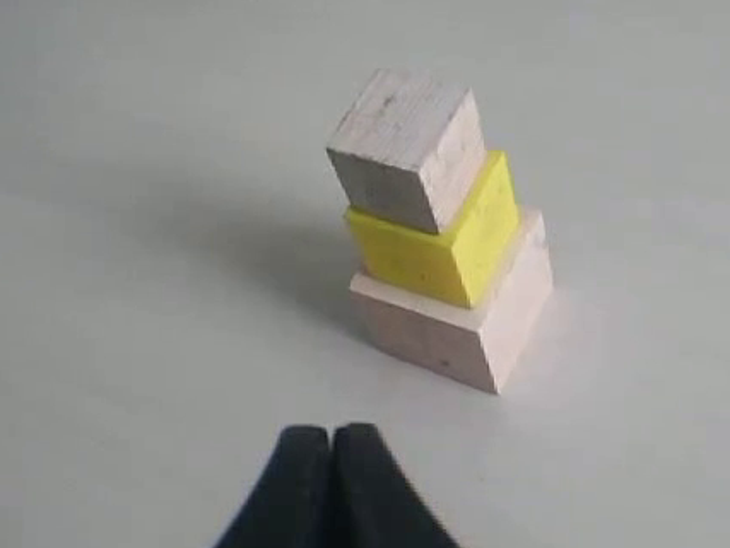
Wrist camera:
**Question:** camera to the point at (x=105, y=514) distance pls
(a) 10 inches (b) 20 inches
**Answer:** b

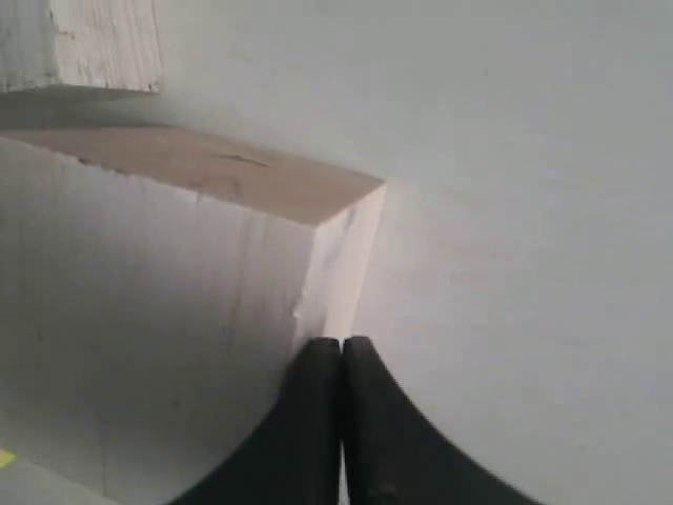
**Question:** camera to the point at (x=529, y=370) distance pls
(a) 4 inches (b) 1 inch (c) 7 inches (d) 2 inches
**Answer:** c

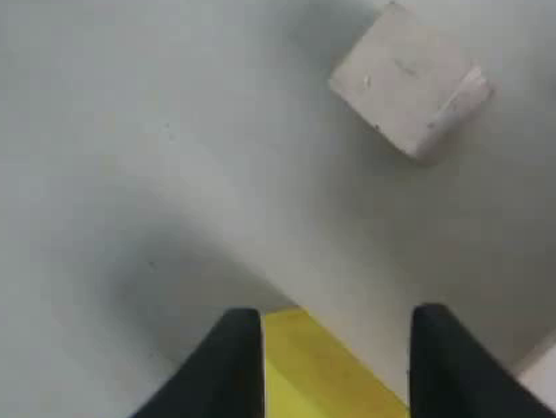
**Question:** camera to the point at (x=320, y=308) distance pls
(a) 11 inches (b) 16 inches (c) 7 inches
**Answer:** a

